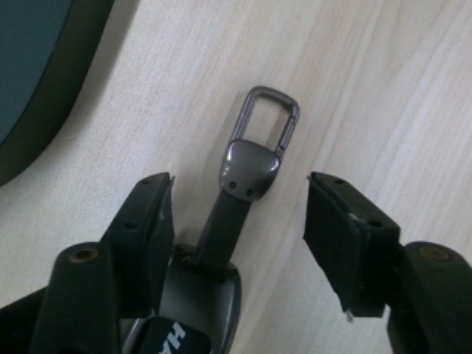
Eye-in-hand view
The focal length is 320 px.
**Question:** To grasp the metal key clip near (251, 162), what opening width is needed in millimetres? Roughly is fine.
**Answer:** Measured across, the metal key clip near (251, 162) comes to 21 mm.

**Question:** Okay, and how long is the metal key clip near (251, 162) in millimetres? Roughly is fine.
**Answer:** The actual length of the metal key clip near (251, 162) is close to 43 mm.

